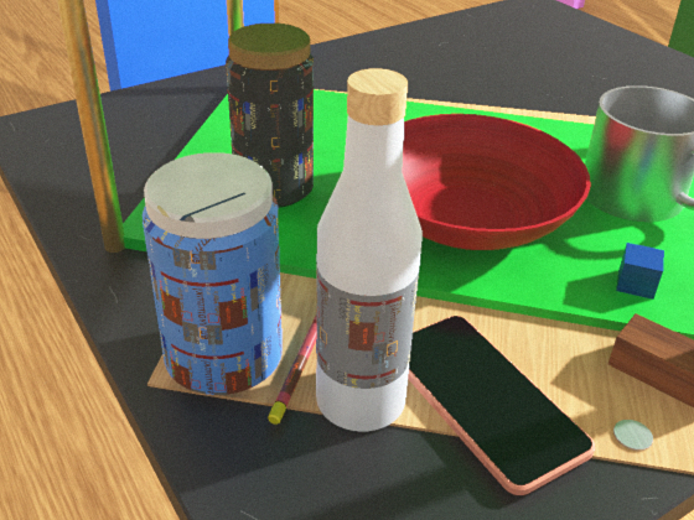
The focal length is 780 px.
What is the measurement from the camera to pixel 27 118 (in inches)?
32.70

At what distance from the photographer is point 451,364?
546 millimetres

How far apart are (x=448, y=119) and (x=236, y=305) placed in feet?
1.103

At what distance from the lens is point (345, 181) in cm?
41.7

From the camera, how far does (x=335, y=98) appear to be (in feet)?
2.820

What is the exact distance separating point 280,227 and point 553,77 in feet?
1.496

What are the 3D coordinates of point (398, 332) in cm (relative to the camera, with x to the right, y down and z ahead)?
(3.0, 4.2, 46.3)

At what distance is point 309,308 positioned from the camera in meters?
0.599

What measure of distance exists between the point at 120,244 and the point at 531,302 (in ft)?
1.101

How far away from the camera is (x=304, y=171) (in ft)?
2.213

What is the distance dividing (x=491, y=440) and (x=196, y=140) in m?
0.439

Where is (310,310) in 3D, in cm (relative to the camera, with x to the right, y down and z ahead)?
(-2.8, 3.8, 59.8)

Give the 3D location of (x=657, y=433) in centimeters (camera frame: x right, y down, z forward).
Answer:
(20.0, 11.2, 51.4)

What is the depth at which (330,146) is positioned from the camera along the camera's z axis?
77.6 cm

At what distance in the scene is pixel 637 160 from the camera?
0.653 m

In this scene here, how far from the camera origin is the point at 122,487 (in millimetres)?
1560

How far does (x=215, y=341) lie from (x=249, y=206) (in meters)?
0.096
